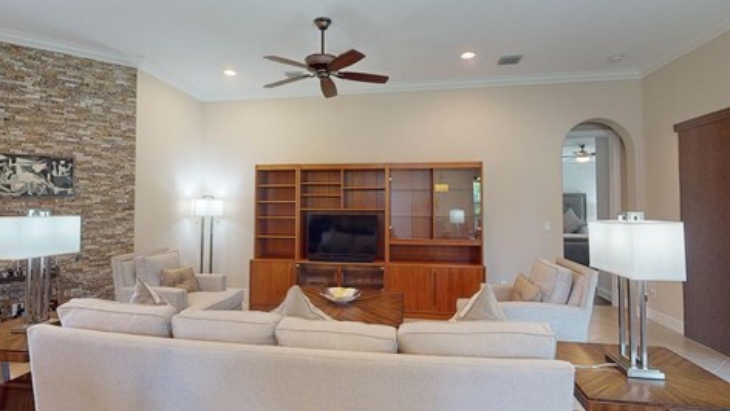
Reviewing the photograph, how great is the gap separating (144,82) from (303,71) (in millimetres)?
2033

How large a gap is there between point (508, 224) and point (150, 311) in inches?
182

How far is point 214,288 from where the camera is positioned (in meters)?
4.45

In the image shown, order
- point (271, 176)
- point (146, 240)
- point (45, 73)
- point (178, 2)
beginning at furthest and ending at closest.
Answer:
point (271, 176), point (146, 240), point (45, 73), point (178, 2)

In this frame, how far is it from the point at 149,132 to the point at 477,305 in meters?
4.56

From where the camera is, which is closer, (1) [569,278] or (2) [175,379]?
(2) [175,379]

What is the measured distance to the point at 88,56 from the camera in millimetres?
4279

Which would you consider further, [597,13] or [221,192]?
[221,192]

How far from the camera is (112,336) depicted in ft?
6.16

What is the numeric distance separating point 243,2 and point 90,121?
245cm

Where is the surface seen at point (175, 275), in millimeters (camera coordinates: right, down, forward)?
(-2083, 762, 4182)

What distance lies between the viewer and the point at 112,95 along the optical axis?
447 centimetres

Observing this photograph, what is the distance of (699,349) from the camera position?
4.11 metres

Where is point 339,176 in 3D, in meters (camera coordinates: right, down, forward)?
(-0.39, -0.43, 5.66)

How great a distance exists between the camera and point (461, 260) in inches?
216

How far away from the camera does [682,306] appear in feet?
14.9

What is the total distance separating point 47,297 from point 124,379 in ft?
4.18

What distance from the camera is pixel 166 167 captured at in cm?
523

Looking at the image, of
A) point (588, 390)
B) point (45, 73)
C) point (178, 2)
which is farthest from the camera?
point (45, 73)

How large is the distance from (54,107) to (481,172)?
202 inches

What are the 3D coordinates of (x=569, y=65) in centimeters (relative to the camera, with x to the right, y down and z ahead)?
(255, -176, 492)

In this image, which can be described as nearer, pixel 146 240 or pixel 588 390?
pixel 588 390

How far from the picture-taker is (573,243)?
640 centimetres
